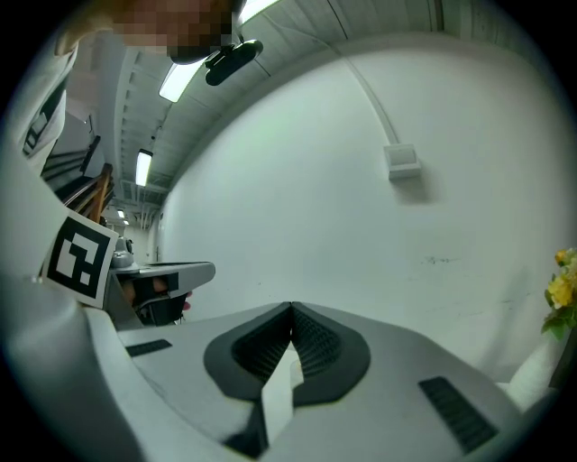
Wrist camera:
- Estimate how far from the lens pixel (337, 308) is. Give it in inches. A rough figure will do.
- Close to 14 in.
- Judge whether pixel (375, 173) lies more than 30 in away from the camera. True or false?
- false
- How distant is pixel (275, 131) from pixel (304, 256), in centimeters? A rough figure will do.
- Close to 63 cm.
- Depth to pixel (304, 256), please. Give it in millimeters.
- Close to 439 mm.
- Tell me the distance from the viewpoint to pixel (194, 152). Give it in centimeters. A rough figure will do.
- Looks like 140 cm.
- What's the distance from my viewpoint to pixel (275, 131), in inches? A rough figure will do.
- Roughly 24 in.
